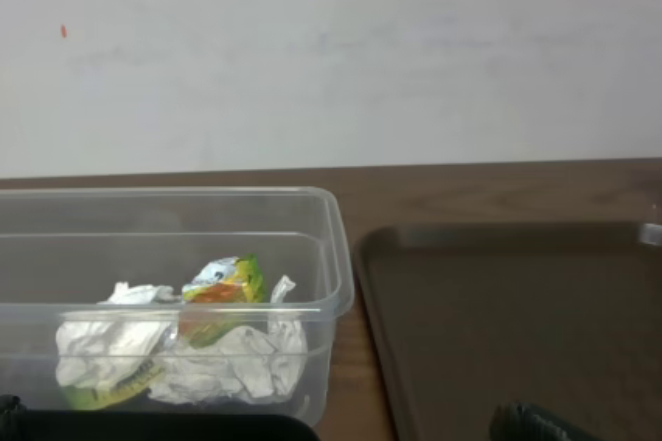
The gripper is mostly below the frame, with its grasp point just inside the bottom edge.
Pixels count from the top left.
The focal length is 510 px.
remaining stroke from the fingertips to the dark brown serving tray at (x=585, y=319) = 232 millimetres
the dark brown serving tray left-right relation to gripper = right
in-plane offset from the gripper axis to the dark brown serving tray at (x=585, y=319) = 234 millimetres to the right, then 133 millimetres down
